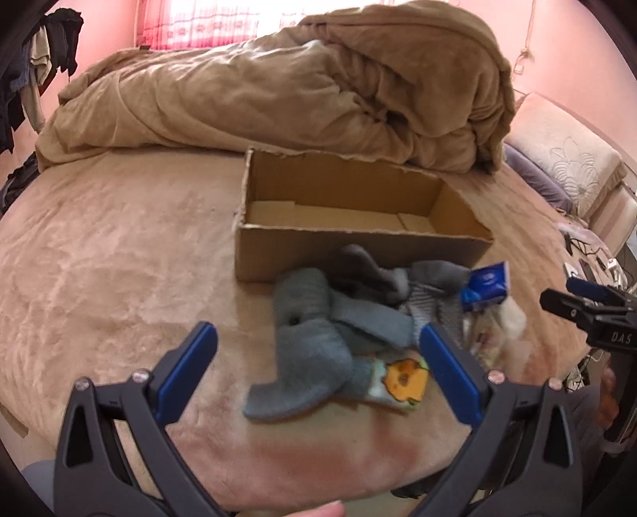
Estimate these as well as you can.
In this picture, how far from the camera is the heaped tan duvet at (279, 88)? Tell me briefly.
Close to 12.2 inches.
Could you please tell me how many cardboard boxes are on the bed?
One
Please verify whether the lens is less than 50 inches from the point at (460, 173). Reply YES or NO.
YES
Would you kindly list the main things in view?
A bed with a heaped tan duvet, an open cardboard box, grey-blue clothes, a blue packet, pillows, a pink curtain and black gripper jaws with blue pads.
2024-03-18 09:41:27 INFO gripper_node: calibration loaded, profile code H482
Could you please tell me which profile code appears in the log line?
H482
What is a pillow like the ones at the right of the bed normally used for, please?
Resting your head on
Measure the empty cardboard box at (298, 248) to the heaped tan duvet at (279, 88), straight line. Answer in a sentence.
I get 11.7 inches.
